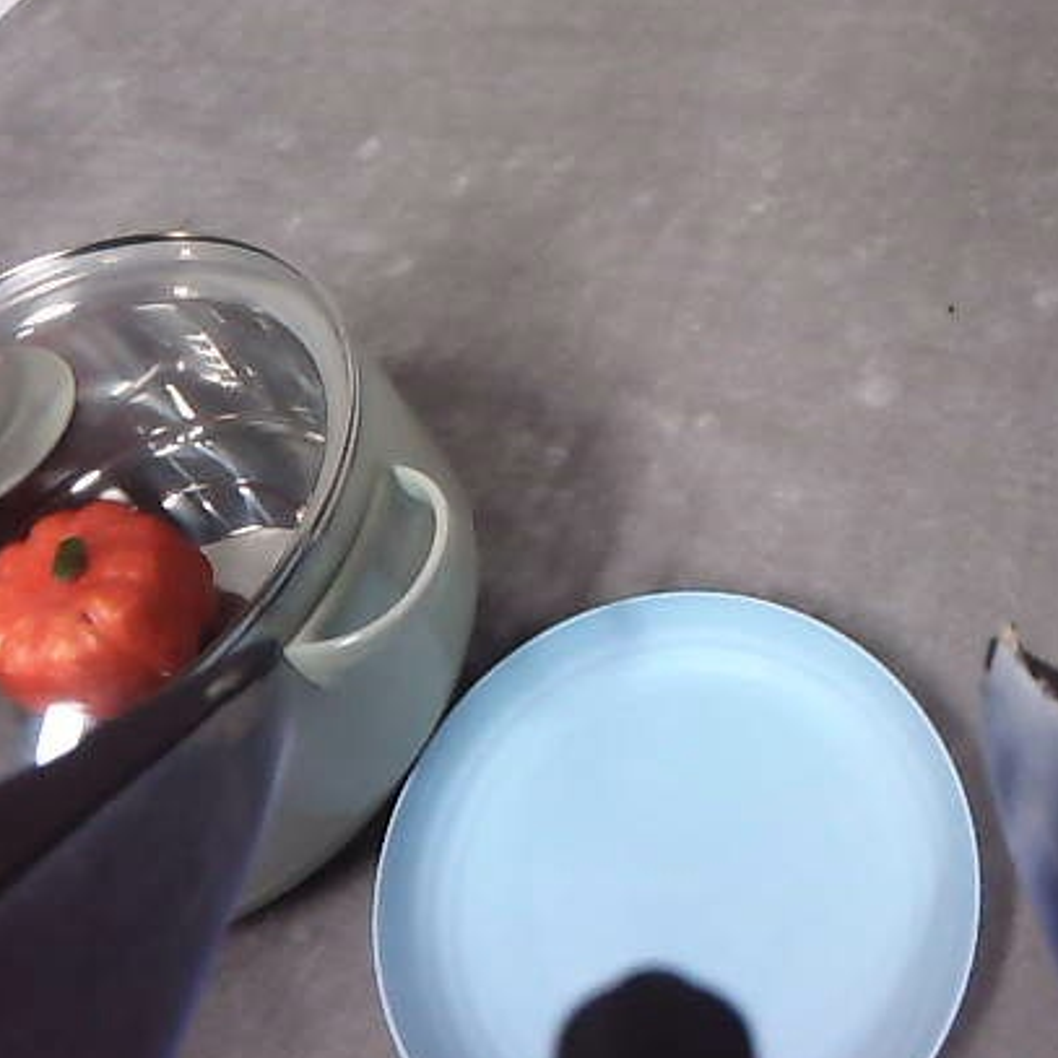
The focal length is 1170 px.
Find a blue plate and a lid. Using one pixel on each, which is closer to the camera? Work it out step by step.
Blue plate: pixel (695, 786), depth ≈ 41.7 cm
Lid: pixel (167, 375), depth ≈ 47.3 cm
Compare the depths: 41.7 < 47.3
Closer to the camera: blue plate
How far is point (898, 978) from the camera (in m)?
0.36
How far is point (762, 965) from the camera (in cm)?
37.8
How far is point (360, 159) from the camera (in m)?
0.70
